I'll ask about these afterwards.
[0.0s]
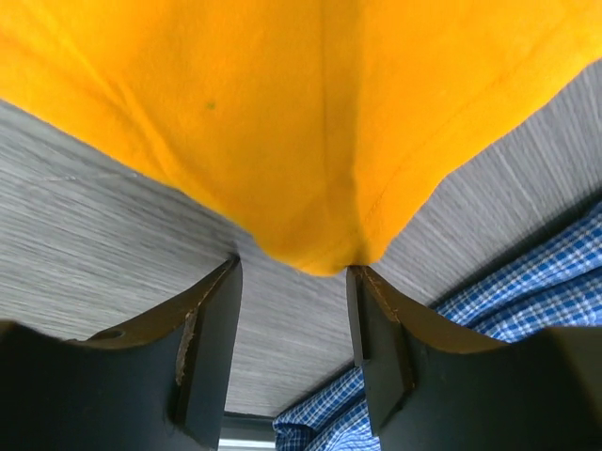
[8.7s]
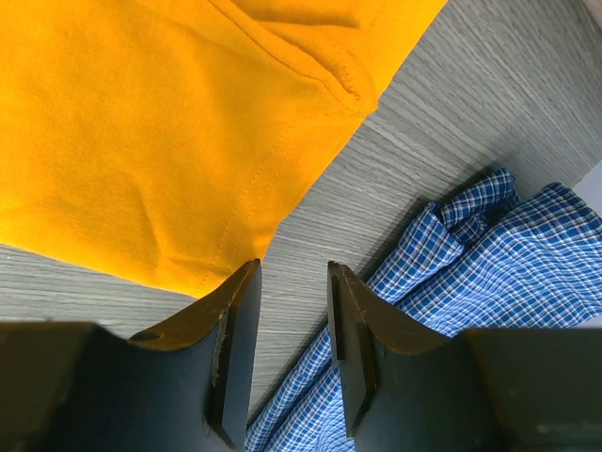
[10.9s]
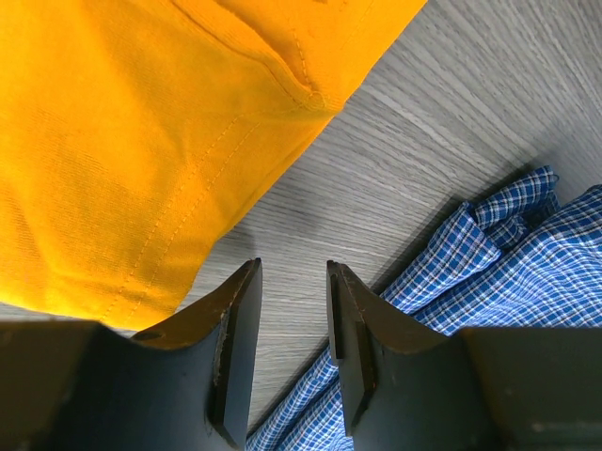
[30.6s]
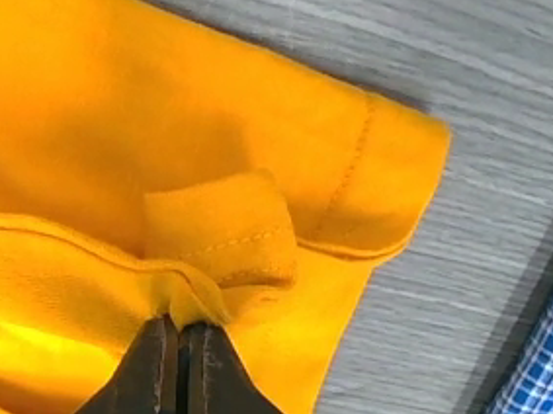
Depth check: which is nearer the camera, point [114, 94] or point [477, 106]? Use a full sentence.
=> Measured from the camera, the closer of point [114, 94] and point [477, 106] is point [114, 94].
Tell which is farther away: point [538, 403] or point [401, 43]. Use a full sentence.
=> For point [538, 403] versus point [401, 43], the deeper object is point [538, 403].
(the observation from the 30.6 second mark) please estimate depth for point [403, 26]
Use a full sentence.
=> Seen from the camera, point [403, 26] lies at a depth of 187 mm.
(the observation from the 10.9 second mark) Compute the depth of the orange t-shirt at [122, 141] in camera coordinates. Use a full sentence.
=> The orange t-shirt at [122, 141] lies at roughly 100 mm from the camera.
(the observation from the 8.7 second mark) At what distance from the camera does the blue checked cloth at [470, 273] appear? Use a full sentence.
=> The image puts the blue checked cloth at [470, 273] at a depth of 196 mm.
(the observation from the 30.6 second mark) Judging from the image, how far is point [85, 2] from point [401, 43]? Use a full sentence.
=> A straight line from point [85, 2] to point [401, 43] would be 75 mm long.
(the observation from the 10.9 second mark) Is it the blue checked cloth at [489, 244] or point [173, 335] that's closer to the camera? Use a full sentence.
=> Between the blue checked cloth at [489, 244] and point [173, 335], the one that comes first in depth is point [173, 335].
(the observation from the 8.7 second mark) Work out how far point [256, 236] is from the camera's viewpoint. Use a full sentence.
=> The camera depth at point [256, 236] is 161 mm.
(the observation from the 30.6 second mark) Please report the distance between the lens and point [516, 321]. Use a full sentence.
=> The depth of point [516, 321] is 231 mm.
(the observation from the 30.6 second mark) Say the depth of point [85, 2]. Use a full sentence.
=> Seen from the camera, point [85, 2] lies at a depth of 164 mm.
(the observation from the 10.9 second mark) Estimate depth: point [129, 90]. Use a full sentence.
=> Judging by eye, point [129, 90] is 93 mm from the camera.
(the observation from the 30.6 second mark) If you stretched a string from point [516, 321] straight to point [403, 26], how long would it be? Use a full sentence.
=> Going straight from point [516, 321] to point [403, 26] covers 97 mm.
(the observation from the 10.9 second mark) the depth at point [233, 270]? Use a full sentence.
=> Looking through the camera, point [233, 270] is about 157 mm away.
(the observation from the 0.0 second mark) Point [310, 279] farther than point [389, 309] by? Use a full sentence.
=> Along the optical axis, point [310, 279] lies beyond point [389, 309] by 77 mm.
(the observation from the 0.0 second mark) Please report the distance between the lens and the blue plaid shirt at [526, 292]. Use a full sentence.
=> The blue plaid shirt at [526, 292] lies at roughly 192 mm from the camera.
